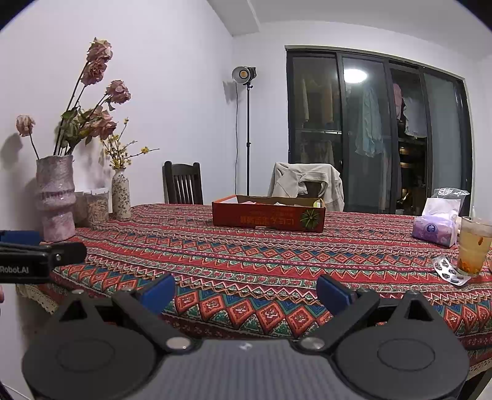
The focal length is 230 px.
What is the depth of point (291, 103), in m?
2.052
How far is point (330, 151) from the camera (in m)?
2.204
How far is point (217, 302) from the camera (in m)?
0.269
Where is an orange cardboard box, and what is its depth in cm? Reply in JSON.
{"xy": [298, 214], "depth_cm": 59.4}
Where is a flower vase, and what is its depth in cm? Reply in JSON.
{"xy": [55, 190], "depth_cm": 43.4}
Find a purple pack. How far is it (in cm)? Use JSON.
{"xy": [436, 230], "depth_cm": 44.8}
